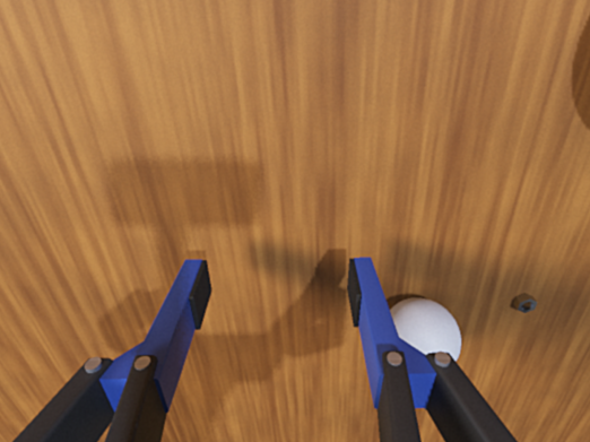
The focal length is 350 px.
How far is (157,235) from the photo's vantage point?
0.609ft

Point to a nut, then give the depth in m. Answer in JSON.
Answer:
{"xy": [525, 303], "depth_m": 0.204}

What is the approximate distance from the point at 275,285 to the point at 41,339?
0.154m

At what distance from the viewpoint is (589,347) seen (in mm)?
223

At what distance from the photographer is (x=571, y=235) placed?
0.586ft

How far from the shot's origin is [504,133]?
0.497 feet

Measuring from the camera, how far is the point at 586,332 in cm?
21.6

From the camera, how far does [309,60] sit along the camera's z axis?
0.138m

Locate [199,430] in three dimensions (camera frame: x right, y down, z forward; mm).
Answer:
(-73, 159, 281)

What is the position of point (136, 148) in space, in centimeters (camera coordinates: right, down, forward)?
(-7.1, -3.3, 16.0)

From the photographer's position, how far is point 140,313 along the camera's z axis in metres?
0.216

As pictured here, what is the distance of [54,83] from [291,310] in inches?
6.27

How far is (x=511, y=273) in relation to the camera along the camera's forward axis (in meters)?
0.193

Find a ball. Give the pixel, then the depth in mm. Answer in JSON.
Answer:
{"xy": [426, 326], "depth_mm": 174}
